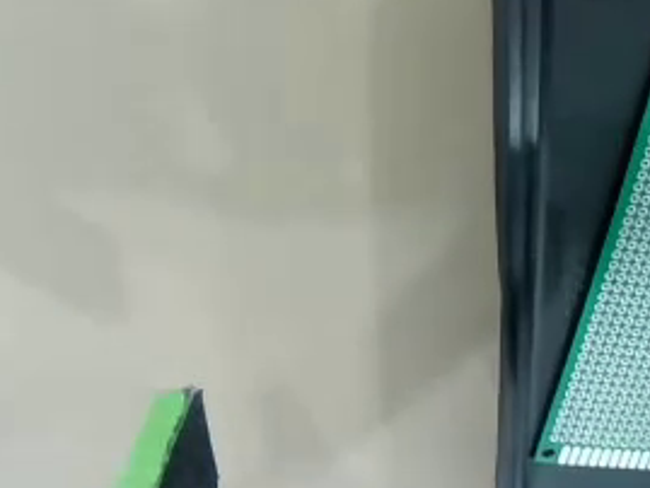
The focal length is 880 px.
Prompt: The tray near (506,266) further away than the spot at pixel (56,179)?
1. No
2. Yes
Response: 1

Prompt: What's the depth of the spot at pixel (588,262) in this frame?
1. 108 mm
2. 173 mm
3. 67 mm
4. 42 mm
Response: 2

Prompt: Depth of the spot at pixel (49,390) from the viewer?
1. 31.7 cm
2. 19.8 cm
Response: 2

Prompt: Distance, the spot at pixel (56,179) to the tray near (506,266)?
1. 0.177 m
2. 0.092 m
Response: 2

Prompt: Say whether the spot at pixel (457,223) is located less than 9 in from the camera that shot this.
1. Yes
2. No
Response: 1

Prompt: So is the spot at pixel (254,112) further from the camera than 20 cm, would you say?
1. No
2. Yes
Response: 1

